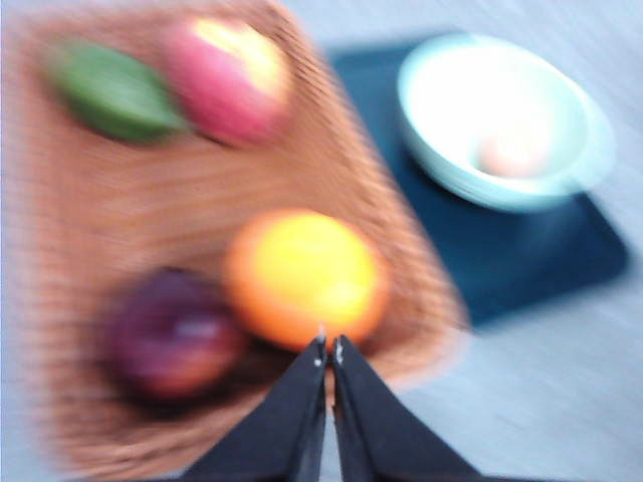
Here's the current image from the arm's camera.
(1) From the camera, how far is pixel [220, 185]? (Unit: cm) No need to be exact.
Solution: roughly 33 cm
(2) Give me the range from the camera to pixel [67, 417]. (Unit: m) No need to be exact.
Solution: roughly 0.19 m
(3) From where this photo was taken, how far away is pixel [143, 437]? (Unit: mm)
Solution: roughly 191 mm
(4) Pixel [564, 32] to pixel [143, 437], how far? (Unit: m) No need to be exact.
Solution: roughly 0.55 m
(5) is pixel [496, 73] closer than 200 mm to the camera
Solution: nope
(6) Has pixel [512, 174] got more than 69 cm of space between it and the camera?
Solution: nope
